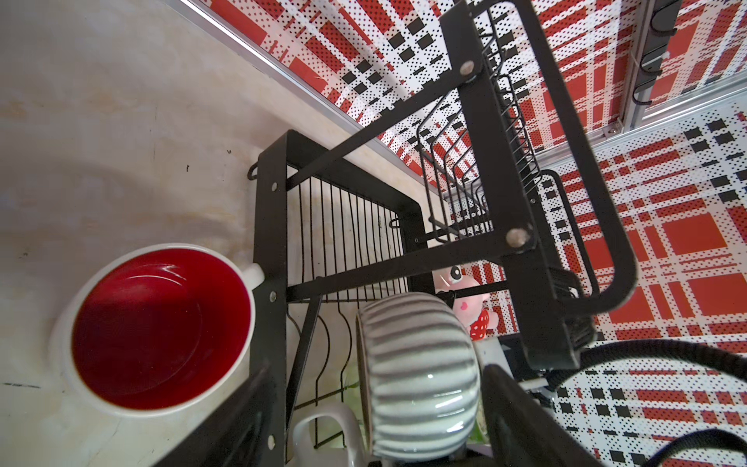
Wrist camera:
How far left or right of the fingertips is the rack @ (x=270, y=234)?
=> 9.4cm to the left
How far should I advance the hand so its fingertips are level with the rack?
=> approx. 14.4cm
